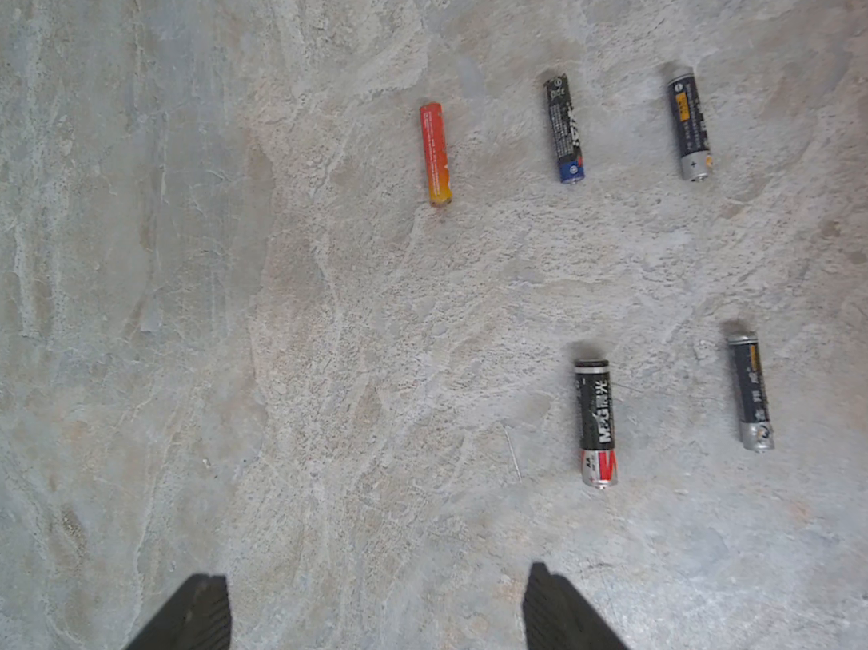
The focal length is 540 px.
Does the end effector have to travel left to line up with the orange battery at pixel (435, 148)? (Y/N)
N

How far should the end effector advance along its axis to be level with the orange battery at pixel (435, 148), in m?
0.177 m

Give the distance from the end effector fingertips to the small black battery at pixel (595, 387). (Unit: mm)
147 mm

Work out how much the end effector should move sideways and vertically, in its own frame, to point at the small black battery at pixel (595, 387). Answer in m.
right: 0.085 m and down: 0.044 m

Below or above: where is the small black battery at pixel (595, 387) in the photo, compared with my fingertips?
above

